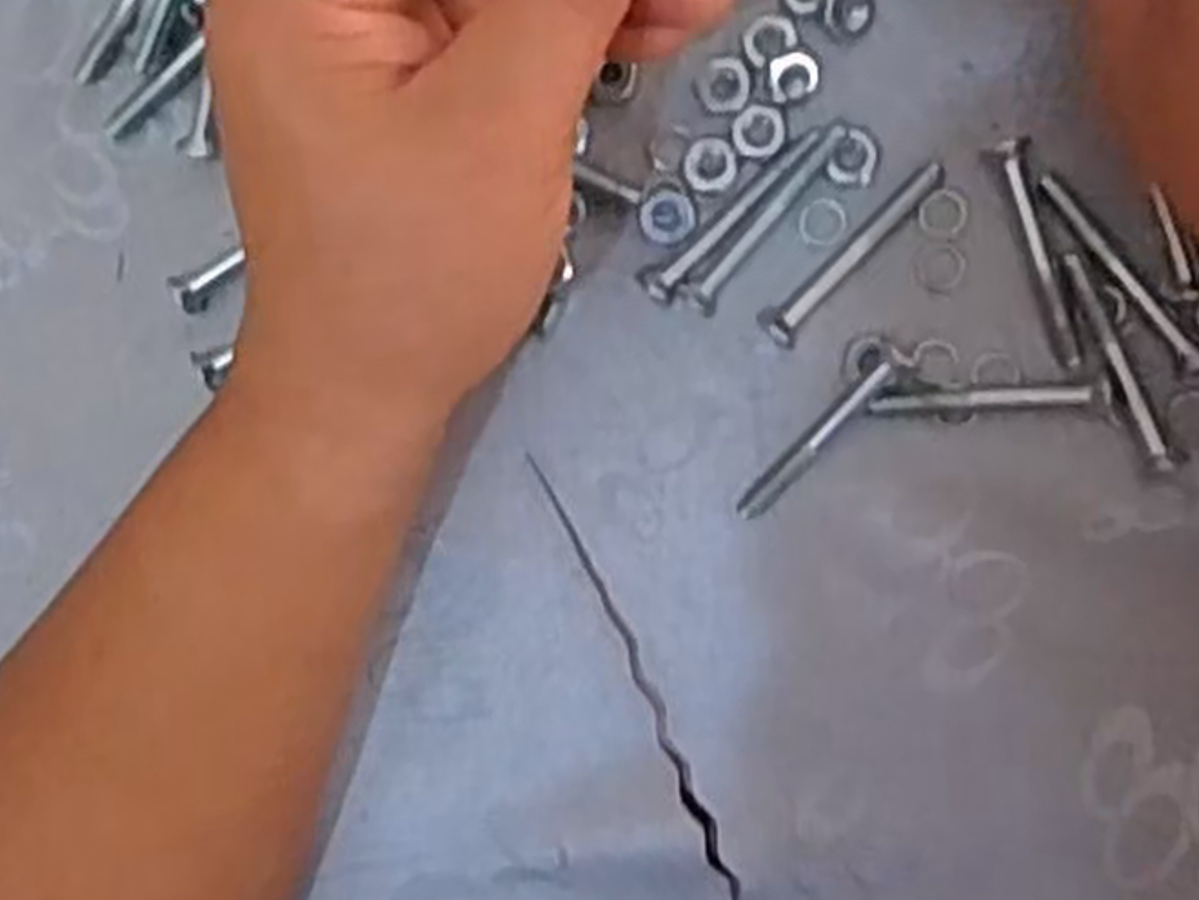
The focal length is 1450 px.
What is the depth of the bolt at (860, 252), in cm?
34.9
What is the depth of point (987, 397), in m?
0.341
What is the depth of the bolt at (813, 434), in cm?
35.0
